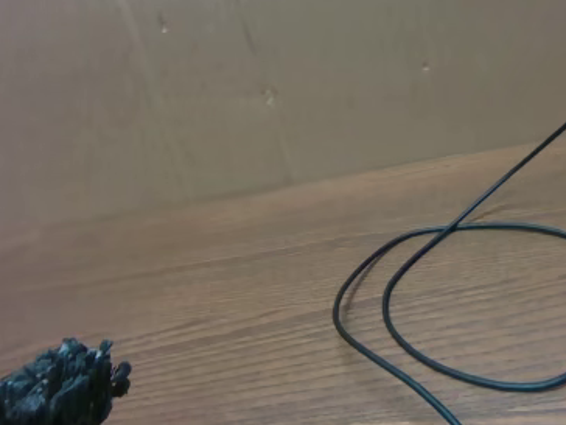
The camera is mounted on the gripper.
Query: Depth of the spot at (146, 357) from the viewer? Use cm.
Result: I'd estimate 43.8 centimeters.
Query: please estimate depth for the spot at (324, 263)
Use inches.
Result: Roughly 18.9 inches from the viewpoint.
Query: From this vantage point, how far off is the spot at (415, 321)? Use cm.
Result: It's roughly 37.3 centimeters from the lens.
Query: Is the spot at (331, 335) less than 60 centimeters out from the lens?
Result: yes
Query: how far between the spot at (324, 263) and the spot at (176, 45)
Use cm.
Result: 32.7 centimeters
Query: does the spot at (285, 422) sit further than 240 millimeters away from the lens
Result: yes
